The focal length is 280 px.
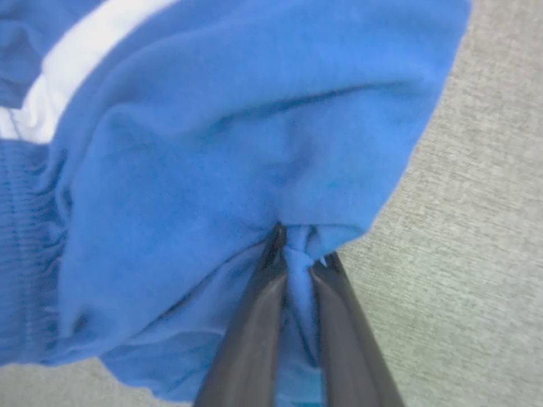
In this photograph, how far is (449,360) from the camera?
3.90 inches

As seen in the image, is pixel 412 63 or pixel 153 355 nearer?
pixel 412 63

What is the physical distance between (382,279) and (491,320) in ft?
0.14

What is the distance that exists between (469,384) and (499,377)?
0.037 feet

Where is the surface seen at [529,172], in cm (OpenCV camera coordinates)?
(9.3, -1.1, 9.3)

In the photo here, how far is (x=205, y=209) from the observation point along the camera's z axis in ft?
0.33

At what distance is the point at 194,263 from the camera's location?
0.10 metres

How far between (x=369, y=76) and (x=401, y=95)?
1.3 cm

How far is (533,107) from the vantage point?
0.09m

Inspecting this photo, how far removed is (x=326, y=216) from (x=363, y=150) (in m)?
0.02

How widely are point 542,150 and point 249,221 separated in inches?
4.25

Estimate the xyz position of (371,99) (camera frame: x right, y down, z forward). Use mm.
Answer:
(32, -33, 86)

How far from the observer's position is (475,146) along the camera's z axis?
0.10 m

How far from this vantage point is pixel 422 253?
0.324ft

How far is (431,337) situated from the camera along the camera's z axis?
0.10 meters

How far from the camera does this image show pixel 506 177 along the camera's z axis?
3.71 inches

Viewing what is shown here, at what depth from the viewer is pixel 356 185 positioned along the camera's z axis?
0.280ft

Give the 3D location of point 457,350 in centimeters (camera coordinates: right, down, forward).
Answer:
(6.9, 5.4, 9.9)

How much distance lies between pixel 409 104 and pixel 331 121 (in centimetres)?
2.6
